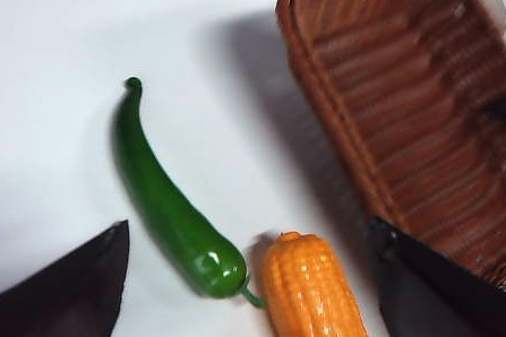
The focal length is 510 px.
**Question:** If I want the fingers aimed exactly at the corn at <319, 318>, how do I shift them without going forward?
**Answer:** right 40 mm / down 133 mm

**Question:** Check: the slippery cucumber at <169, 199> lies to the left of the end effector? (Y/N)
**Answer:** Y

**Question:** What's the camera's distance to the slippery cucumber at <169, 199>?
**Answer:** about 315 mm

**Question:** Ignoring left-right and up-down, how far ahead of the fingers along the tool axis is the corn at <319, 318>?
**Answer:** about 126 mm

